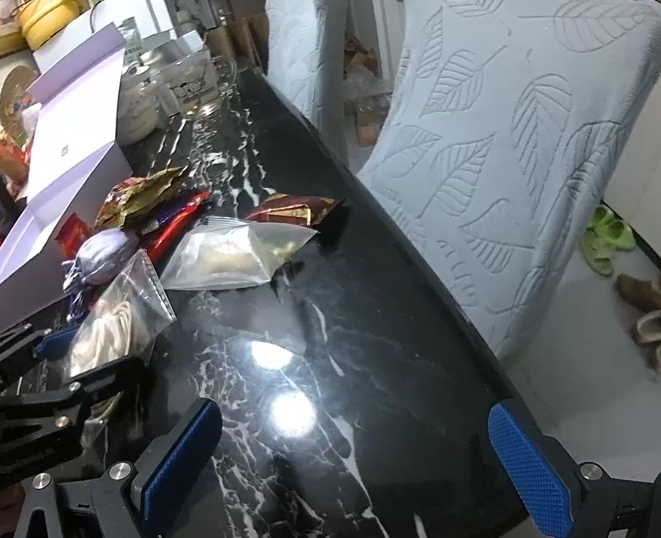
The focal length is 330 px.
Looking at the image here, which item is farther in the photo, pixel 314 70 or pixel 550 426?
pixel 550 426

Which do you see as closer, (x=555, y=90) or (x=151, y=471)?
(x=151, y=471)

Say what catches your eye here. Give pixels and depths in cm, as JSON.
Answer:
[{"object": "brown foil wrapper", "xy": [291, 210], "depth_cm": 21.0}]

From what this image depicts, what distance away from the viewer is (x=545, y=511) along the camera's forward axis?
0.05 metres

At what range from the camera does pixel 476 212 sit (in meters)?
0.39

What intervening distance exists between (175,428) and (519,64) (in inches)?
17.97

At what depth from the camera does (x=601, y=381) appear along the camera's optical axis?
2.282 ft

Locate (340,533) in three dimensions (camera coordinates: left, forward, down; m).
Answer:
(-0.002, 0.099, 0.105)

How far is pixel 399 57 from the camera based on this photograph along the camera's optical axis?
5.649 ft

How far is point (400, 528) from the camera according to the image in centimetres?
9.6

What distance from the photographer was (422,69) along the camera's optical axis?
1.442 ft

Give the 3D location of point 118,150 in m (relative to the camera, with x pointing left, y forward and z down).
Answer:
(0.294, 0.363, -0.170)

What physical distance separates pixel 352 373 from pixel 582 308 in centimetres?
111.8

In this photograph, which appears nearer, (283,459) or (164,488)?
(164,488)

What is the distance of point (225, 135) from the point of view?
0.39 metres

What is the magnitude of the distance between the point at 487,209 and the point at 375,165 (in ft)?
0.86

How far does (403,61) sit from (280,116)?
0.27 m

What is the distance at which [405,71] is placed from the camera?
1.564ft
